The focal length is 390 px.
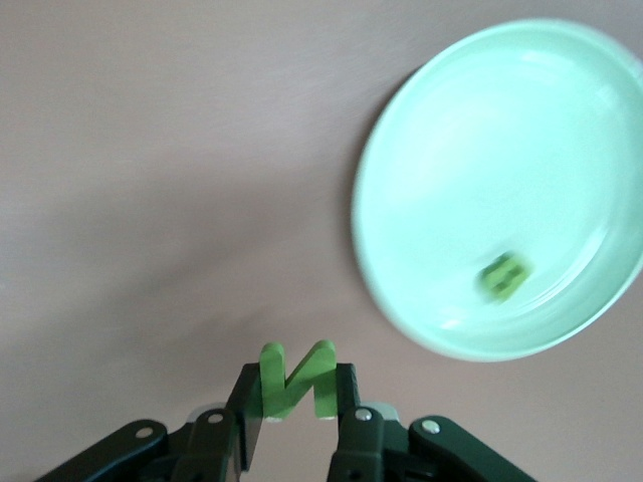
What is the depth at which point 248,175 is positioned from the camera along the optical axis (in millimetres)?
226

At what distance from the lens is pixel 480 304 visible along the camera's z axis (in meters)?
0.260

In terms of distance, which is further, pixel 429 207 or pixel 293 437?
pixel 293 437

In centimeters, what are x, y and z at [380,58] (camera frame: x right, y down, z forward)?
(3.3, -10.6, 22.3)

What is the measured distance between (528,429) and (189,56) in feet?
1.145

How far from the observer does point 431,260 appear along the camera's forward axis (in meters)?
0.251

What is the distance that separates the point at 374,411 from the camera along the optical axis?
117mm

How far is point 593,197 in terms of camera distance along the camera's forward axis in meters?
0.255

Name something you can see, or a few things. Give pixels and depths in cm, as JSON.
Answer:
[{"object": "pale mint green round plate", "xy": [422, 322], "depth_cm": 24.3}, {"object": "green letter", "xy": [292, 381], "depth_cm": 14.5}]

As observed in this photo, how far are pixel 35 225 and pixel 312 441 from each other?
8.74 inches

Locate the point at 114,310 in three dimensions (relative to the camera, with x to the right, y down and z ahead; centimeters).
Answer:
(-12.6, 4.1, 23.2)

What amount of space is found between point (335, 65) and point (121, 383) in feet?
0.763

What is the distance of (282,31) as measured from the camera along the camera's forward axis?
0.211 m

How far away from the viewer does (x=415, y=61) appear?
0.225 m

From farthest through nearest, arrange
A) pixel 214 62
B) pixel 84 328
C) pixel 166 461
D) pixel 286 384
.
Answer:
pixel 84 328, pixel 214 62, pixel 286 384, pixel 166 461

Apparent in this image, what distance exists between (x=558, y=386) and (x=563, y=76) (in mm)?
221

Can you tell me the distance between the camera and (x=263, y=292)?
24.3 centimetres

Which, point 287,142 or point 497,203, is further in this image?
point 497,203
